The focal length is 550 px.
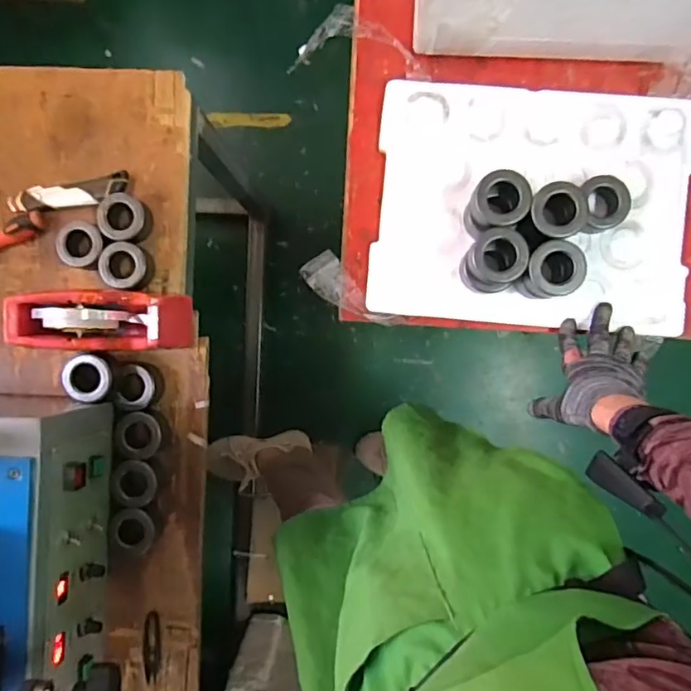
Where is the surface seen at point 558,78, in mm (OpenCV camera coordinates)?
(262, -329, 669)

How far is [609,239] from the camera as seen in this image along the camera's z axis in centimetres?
65.7

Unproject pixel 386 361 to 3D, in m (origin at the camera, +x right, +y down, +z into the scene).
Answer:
(0.102, 0.040, 1.367)

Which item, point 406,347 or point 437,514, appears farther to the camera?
point 406,347

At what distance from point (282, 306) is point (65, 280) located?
2.108ft

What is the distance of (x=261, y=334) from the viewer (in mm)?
1328

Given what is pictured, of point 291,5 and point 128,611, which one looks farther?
point 291,5

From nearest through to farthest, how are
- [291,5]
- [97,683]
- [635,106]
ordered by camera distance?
[97,683], [635,106], [291,5]

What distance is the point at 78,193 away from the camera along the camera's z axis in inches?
28.22

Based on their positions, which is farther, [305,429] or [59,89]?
[305,429]

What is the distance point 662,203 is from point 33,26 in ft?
4.931

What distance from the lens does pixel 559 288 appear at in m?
0.609

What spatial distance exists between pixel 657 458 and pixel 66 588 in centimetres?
63.0

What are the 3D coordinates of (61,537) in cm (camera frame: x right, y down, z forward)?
(-31.2, 21.1, 60.3)

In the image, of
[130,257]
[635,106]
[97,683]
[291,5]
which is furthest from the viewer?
[291,5]

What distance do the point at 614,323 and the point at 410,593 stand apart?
0.407 meters

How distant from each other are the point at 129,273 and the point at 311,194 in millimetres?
714

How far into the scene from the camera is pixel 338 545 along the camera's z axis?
781mm

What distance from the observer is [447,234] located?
665 millimetres

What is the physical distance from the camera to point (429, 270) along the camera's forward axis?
2.215ft

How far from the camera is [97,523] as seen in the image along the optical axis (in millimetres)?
671

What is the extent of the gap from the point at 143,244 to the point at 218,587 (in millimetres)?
953

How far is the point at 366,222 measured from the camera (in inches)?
26.99
